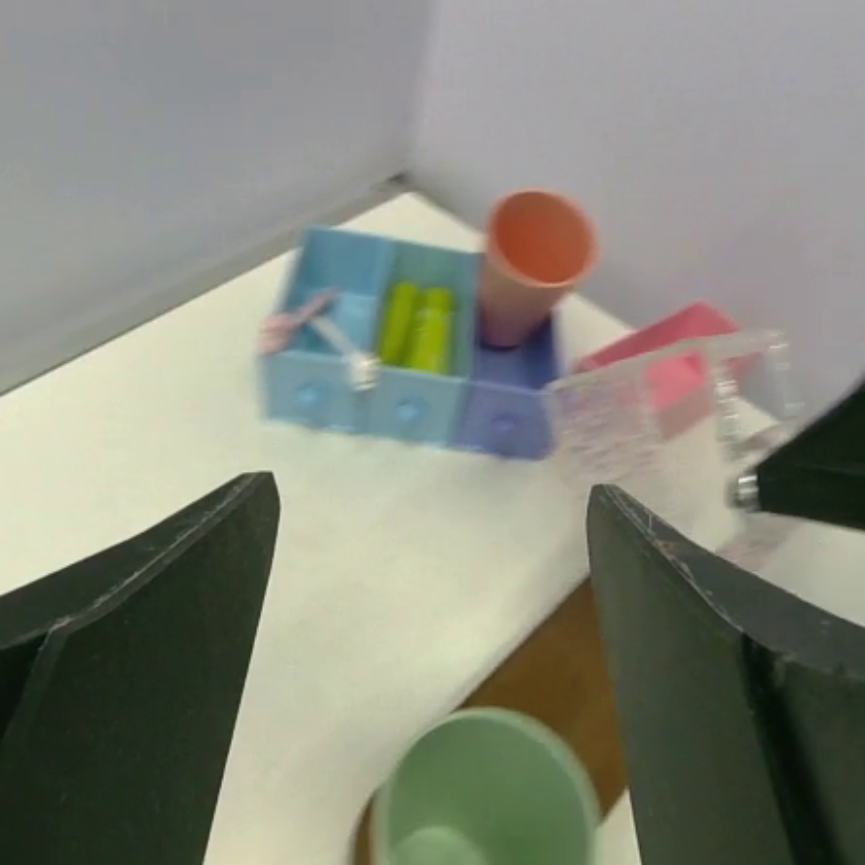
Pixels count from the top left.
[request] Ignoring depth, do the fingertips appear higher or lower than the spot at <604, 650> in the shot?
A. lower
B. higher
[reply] B
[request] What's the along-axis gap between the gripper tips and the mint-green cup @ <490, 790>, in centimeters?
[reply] 0.7 cm
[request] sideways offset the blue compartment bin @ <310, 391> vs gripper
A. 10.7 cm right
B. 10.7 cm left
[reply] B
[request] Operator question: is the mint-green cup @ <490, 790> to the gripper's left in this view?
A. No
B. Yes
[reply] A
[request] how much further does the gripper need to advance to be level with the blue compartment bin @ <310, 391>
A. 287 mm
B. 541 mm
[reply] A
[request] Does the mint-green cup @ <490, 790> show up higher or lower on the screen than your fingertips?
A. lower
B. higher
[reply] A
